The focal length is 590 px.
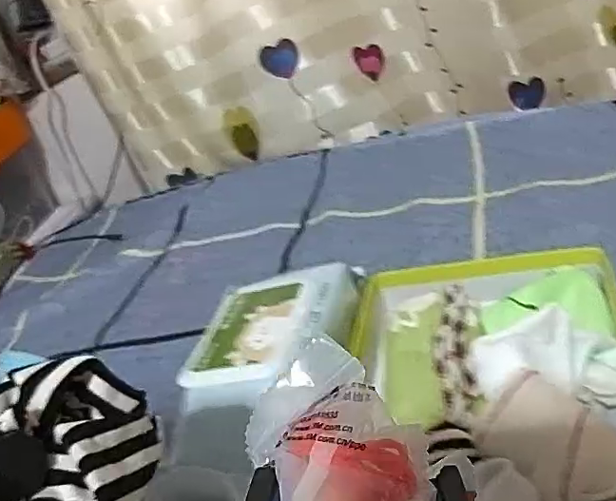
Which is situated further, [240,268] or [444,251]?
[240,268]

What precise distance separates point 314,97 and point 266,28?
0.100m

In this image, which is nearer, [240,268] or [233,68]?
[240,268]

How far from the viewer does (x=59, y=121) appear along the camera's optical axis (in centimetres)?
88.8

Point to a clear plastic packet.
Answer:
(353, 476)

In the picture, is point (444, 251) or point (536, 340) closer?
point (536, 340)

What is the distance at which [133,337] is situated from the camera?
49.4 cm

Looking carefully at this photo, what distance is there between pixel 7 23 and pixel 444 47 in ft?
2.247

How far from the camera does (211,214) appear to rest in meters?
0.645

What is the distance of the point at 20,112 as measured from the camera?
866 mm

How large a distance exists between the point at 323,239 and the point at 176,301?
144mm

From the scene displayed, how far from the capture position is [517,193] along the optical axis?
475mm

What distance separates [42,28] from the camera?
82.0cm

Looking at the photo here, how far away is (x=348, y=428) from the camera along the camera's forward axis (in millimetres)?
110

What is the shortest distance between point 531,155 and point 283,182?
0.879 ft

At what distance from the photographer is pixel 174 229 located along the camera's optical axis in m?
0.647

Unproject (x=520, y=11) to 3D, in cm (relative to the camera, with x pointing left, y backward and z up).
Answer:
(-23.3, -59.7, 27.9)

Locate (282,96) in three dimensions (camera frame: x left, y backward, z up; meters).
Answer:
(0.031, -0.682, 0.184)
